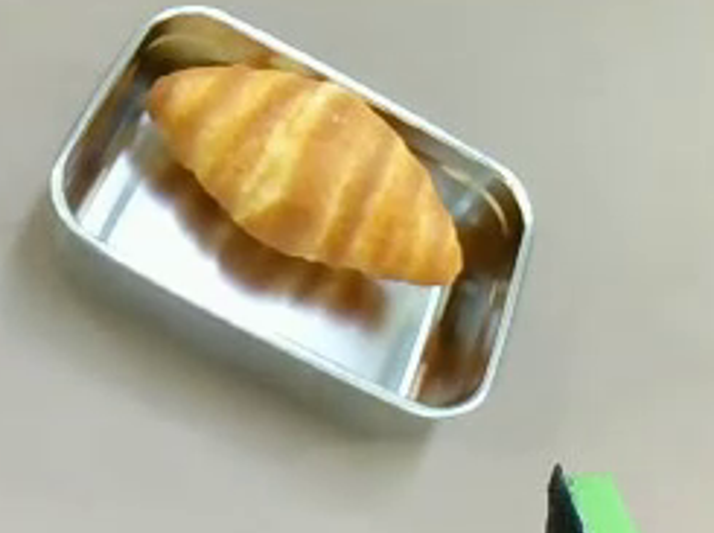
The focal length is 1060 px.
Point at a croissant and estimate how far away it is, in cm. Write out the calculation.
Location: (295, 155)
Edges: (159, 128), (440, 204)
Size in the image = sqrt((440 - 159)**2 + (204 - 128)**2) = 291 px
True size ~ 12.1 cm
Distance = focal length * true size / size in the image = 1060 * 12.1 / 291 = 44.1 cm
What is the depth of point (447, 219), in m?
0.439
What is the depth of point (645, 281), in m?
0.516
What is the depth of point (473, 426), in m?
0.444
